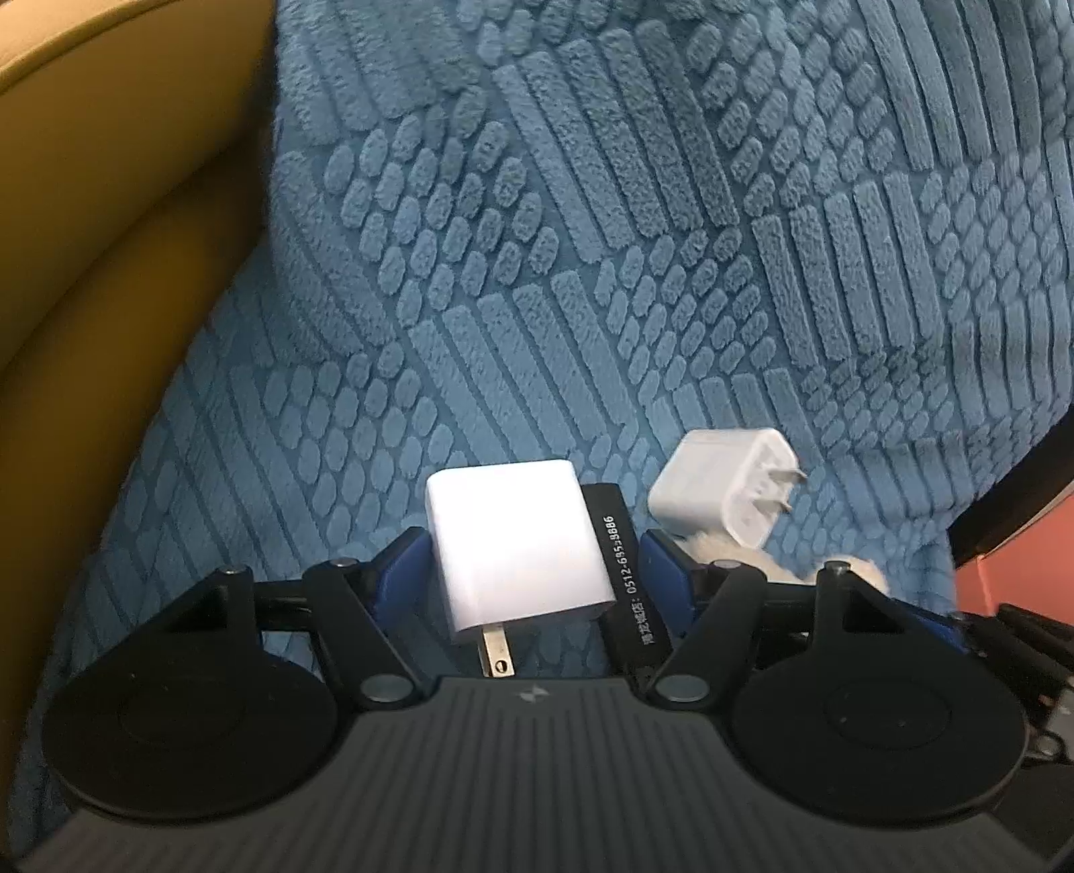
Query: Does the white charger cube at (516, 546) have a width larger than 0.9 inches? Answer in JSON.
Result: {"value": true}
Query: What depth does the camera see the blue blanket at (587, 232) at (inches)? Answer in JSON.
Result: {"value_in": 5.3}
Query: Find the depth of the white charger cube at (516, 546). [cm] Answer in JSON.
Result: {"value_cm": 14.0}
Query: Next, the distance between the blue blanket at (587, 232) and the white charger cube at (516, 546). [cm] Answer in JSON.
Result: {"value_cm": 9.1}
